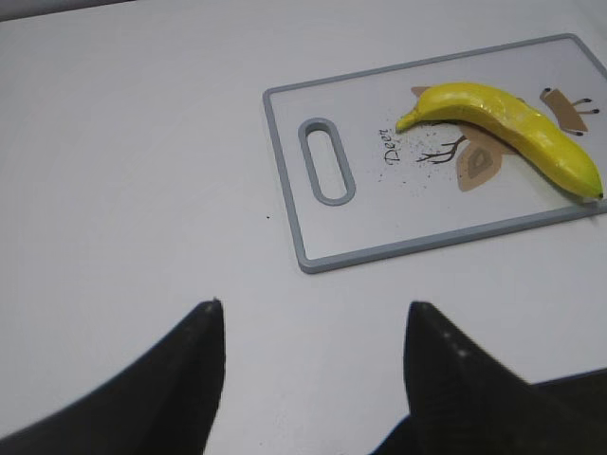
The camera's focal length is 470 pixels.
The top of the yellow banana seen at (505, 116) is 4 centimetres above the table.
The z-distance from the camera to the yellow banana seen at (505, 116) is 41 centimetres.
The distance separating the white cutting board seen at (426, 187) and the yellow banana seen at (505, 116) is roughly 9 centimetres.
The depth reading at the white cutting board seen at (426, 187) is 41 centimetres.
